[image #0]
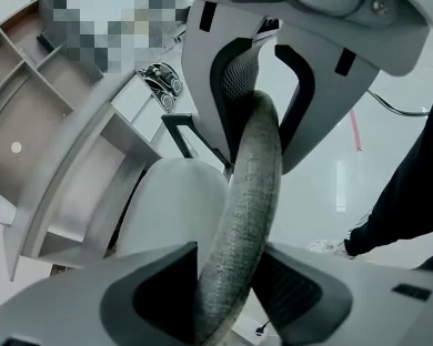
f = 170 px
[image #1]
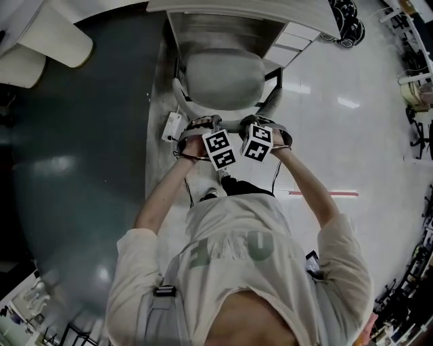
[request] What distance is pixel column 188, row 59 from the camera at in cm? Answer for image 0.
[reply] The depth of pixel column 188, row 59 is 7.4 centimeters.
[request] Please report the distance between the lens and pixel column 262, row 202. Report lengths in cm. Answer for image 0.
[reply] The scene depth at pixel column 262, row 202 is 9.4 centimeters.
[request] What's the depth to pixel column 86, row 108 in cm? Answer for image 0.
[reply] Measured from the camera, pixel column 86, row 108 is 55.3 centimeters away.
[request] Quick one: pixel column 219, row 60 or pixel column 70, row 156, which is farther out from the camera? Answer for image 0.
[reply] Seen from the camera, of pixel column 70, row 156 and pixel column 219, row 60 the further one is pixel column 70, row 156.
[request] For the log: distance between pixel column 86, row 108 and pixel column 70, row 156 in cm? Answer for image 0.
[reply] Going straight from pixel column 86, row 108 to pixel column 70, row 156 covers 23.3 centimeters.
